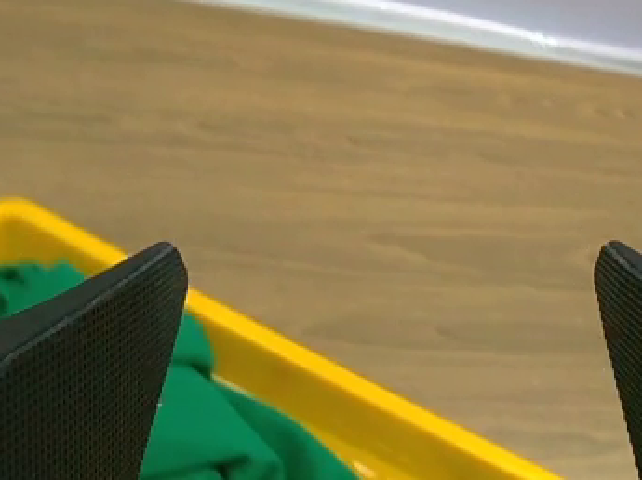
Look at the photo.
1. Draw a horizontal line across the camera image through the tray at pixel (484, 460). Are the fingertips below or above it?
Above.
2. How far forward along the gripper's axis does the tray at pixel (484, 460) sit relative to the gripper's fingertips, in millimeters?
Approx. 46 millimeters.
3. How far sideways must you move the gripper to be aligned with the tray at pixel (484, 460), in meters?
Right 0.044 meters.
